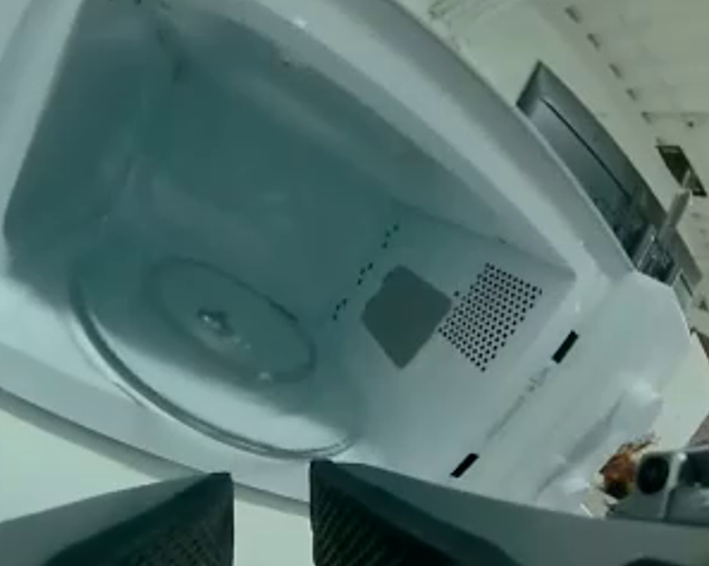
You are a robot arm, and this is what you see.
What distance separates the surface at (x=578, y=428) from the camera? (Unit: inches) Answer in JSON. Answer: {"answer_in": 8.7}
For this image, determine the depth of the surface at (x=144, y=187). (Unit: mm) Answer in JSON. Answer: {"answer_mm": 330}
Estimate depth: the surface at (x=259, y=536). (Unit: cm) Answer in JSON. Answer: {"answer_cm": 17.8}
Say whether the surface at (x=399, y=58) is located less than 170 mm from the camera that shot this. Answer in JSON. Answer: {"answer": true}
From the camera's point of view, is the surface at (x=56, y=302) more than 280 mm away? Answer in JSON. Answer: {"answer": false}
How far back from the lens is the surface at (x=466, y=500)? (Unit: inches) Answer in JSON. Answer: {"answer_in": 2.9}
